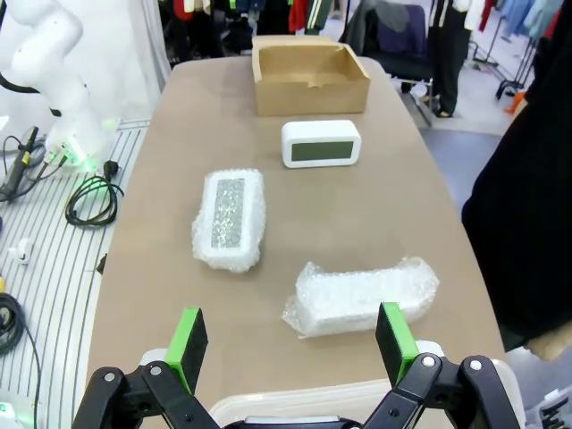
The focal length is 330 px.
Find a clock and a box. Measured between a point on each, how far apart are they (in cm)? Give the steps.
Clock: at (313, 143), depth ≈ 53.8 cm
Box: at (331, 87), depth ≈ 62.9 cm
Difference in the image plane ≈ 15.3 cm
Depth difference = 62.9 - 53.8 = 9.1 cm
Straight-line distance = √(difference in the image plane² + depth difference²) = √(15.3² + 9.1²) = 17.8 cm
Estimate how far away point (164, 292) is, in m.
0.435
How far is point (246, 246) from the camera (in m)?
0.420
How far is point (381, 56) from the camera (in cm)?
201.6
